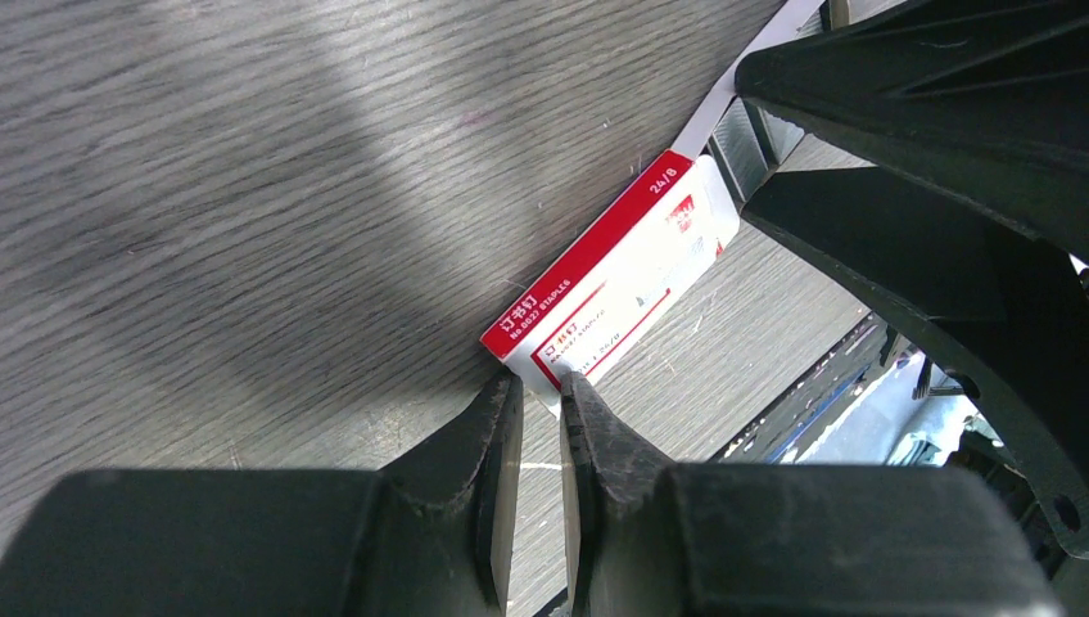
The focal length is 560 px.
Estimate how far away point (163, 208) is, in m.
0.080
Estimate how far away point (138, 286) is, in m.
0.083
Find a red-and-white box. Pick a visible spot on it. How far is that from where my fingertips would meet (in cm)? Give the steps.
Where the fingertips would meet: pixel (534, 378), depth: about 14.9 cm
Red-and-white box: pixel (655, 238), depth: about 14.2 cm
Forward = object depth - fingertip depth = 14.2 - 14.9 = -0.7 cm
Right of the fingertips: about 3.1 cm
Down from the fingertips: about -3.7 cm
Straight-line distance = sqrt(forward^2 + right^2 + down^2) = sqrt((-0.7)^2 + 3.1^2 + (-3.7)^2) = 4.9 cm
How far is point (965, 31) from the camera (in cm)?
11.7
